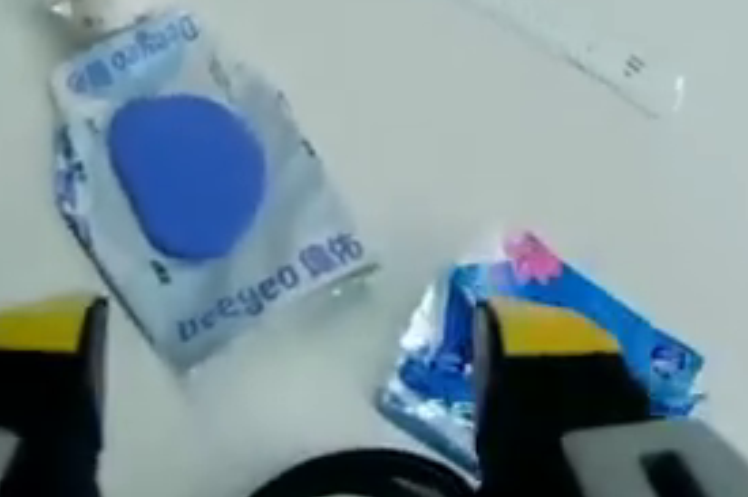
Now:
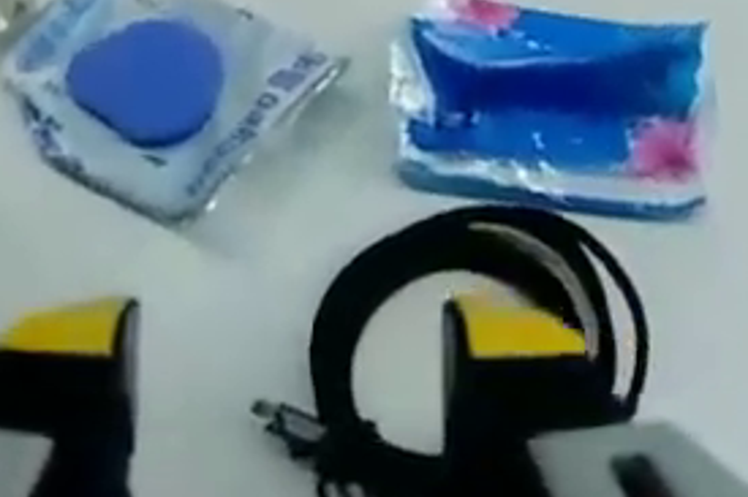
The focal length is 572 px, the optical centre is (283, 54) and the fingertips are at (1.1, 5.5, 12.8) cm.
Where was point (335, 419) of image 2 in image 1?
out of view
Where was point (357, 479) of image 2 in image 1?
out of view
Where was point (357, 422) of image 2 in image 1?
out of view
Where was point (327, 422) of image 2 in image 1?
out of view
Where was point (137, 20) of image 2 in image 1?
[201, 95]
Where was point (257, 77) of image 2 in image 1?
[289, 238]
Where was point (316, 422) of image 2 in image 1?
out of view
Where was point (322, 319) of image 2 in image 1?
out of view
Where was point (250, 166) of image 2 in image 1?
[246, 342]
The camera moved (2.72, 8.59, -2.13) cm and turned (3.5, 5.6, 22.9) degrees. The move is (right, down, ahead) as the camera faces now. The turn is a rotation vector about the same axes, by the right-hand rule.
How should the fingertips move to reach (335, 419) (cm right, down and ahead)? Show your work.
Match in image 1: out of view, so can't triangulate
Estimated depth: about 14.8 cm
Right of the camera: about 1.6 cm
Down from the camera: about 11.2 cm
Offset = (right, down, depth) - fingertips = (1.6, 11.2, 14.8) - (1.1, 5.5, 12.8) = (0.5, 5.7, 2.0) cm
Would closing now pinch that exact spot? no
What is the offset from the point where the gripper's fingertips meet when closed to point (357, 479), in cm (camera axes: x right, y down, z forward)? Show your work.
Match in image 1: out of view, so can't triangulate
Estimated depth: about 13.3 cm
Right of the camera: about 2.2 cm
Down from the camera: about 12.5 cm
Offset = (right, down, depth) - fingertips = (2.2, 12.5, 13.3) - (1.1, 5.5, 12.8) = (1.1, 7.0, 0.5) cm
Would closing now pinch that exact spot? no
